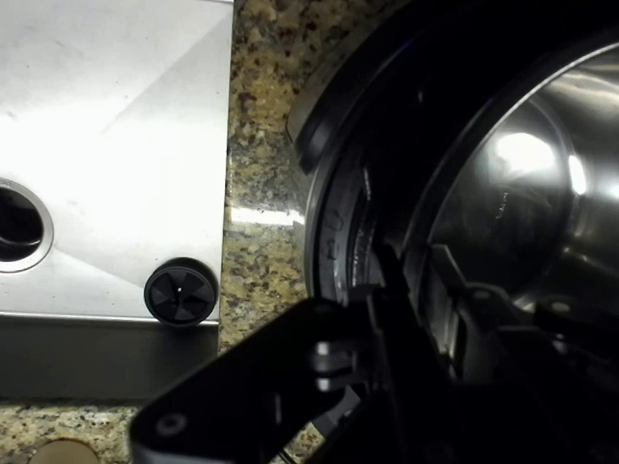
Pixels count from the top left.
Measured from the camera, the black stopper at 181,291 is 56.8 centimetres away.
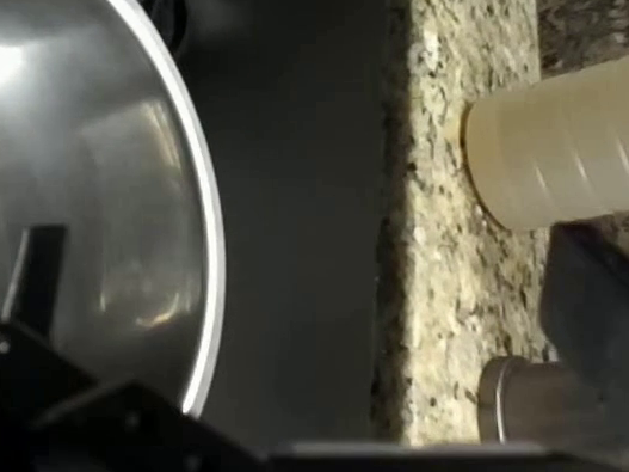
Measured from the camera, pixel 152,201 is 29.6 centimetres away.
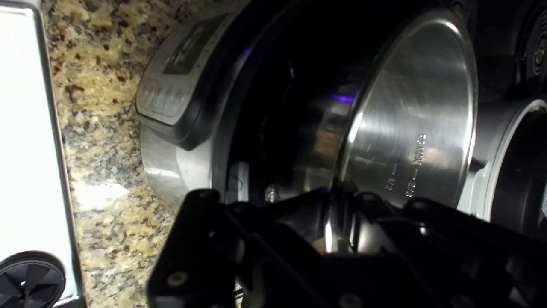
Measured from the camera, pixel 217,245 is 9.9 centimetres away.
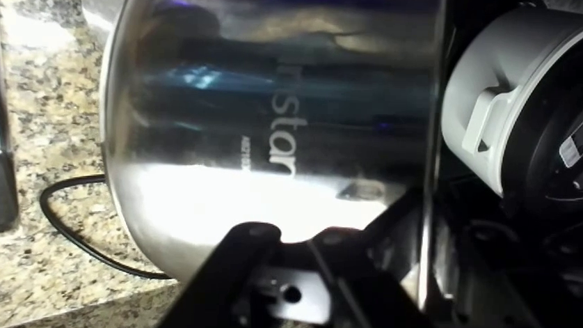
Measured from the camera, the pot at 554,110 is 50.8 centimetres away.
